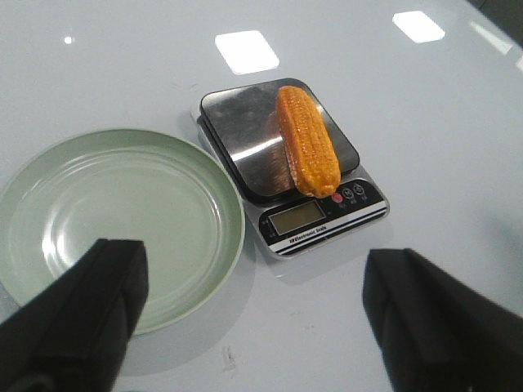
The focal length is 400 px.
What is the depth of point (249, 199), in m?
0.377
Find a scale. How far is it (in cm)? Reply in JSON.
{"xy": [237, 118], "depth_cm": 41.9}
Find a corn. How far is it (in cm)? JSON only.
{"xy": [311, 155], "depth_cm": 36.3}
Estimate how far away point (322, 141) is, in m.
0.376
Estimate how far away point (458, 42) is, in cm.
69.5
